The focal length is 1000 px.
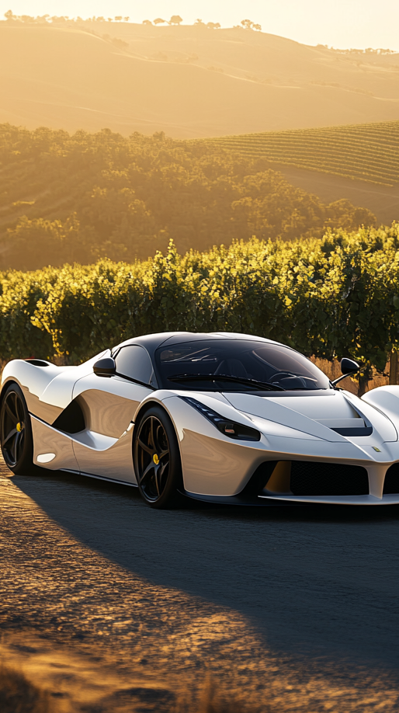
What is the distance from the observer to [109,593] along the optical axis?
5.60m

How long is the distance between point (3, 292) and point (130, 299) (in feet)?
36.0

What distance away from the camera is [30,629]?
4830 millimetres

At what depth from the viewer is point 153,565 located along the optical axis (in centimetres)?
626

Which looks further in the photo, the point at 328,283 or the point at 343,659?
the point at 328,283

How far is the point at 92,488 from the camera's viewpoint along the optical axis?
972 cm

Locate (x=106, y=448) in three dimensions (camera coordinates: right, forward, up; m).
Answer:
(-0.82, 8.96, -0.81)

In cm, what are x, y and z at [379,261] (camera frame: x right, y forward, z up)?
(294, 1622, 156)

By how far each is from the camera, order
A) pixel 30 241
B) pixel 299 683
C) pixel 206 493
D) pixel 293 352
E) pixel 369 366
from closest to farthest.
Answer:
1. pixel 299 683
2. pixel 206 493
3. pixel 293 352
4. pixel 369 366
5. pixel 30 241

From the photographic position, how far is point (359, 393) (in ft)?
55.4

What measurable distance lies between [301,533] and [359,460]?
73 centimetres

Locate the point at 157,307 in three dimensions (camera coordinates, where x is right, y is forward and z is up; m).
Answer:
(-0.78, 18.40, 0.90)

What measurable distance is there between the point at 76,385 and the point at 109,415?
635mm

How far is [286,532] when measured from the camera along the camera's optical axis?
24.0 feet

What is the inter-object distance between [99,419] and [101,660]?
489 cm

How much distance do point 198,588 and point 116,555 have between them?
1.02 meters

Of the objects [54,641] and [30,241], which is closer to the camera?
[54,641]

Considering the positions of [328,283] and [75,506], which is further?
[328,283]

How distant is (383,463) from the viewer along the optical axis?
761cm

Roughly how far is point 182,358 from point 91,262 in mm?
66203

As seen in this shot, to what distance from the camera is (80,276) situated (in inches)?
889

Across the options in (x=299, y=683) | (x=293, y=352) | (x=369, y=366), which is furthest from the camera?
(x=369, y=366)

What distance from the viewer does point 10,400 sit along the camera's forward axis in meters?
10.5
